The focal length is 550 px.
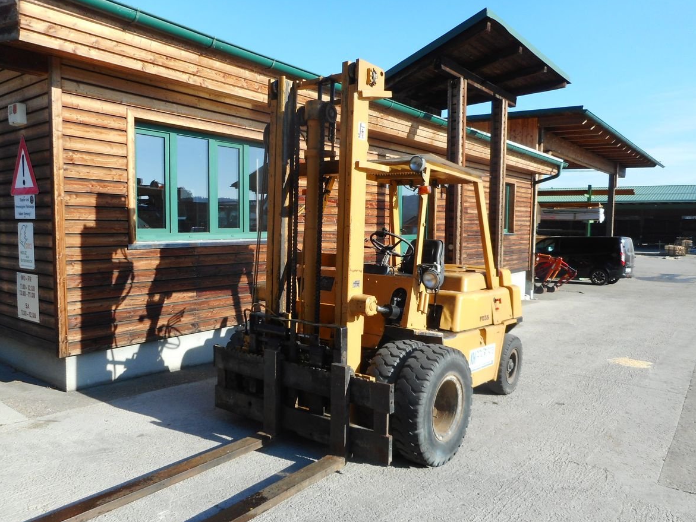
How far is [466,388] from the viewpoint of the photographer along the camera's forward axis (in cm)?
485

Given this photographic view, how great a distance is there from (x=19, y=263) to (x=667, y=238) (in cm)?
4849

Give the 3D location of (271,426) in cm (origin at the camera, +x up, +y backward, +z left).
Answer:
(-139, -466, 65)

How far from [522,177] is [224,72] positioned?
11509mm

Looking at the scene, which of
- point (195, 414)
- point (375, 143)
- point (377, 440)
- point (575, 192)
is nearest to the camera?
point (377, 440)

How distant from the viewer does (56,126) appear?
585cm

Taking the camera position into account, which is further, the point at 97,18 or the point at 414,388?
the point at 97,18

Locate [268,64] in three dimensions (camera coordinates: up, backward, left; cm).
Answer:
(263, -741, 106)

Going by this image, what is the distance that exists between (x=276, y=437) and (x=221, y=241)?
350 cm

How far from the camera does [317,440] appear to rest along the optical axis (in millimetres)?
4451

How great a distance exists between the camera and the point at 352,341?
4.55 metres

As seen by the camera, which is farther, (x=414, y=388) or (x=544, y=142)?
(x=544, y=142)

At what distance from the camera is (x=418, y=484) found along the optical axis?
4097 mm

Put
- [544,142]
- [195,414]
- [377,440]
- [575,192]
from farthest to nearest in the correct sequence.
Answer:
[575,192] → [544,142] → [195,414] → [377,440]

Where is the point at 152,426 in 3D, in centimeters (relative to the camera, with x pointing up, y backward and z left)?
(-154, -516, 182)

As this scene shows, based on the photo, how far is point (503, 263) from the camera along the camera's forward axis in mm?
14946

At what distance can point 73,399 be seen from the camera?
231 inches

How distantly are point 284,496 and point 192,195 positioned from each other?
4.64 m

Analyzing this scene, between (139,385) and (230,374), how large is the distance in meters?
1.88

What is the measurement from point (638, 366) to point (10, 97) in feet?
29.6

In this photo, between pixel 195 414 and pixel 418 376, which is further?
pixel 195 414

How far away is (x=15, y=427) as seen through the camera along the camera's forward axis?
16.6 ft

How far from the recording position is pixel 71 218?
19.7 ft
